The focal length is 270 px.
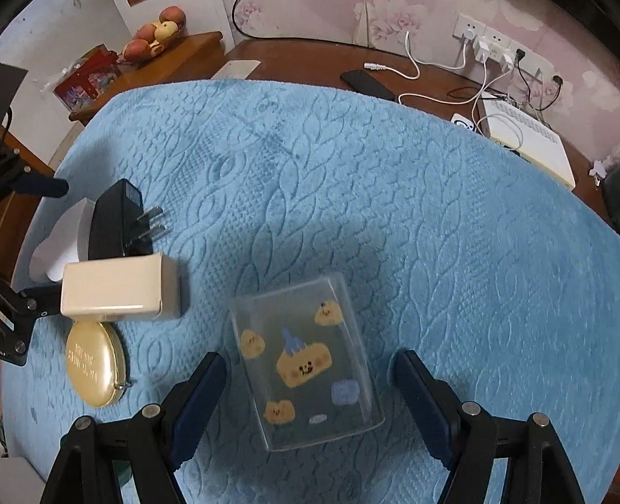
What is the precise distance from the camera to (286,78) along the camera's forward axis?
63.2cm

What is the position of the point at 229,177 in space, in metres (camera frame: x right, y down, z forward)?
(-0.047, -0.044, 0.146)

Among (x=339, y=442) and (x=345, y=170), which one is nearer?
(x=339, y=442)

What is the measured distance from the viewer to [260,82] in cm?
17.8

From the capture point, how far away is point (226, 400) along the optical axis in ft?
0.351

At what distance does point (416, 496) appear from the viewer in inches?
3.26

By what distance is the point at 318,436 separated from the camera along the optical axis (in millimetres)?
76

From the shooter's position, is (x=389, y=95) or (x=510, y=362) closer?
(x=510, y=362)

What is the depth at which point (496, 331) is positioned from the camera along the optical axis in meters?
0.110

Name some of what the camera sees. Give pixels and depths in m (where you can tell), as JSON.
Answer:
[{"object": "phone", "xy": [366, 83], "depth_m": 0.593}, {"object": "beige box", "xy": [113, 288], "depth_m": 0.090}, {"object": "white router box", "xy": [528, 139]}, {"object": "compact", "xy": [94, 363], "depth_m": 0.098}, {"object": "adapter", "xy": [113, 225], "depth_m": 0.116}]

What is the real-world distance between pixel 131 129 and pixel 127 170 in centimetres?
5.3

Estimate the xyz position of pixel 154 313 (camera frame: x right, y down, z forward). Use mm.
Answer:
(-65, 24, 95)

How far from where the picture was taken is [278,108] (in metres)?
0.165

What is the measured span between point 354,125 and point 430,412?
159 millimetres

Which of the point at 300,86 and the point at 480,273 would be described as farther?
the point at 300,86

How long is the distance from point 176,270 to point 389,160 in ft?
0.423

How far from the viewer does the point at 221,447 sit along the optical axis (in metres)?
0.099

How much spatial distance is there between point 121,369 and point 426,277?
16.6 cm
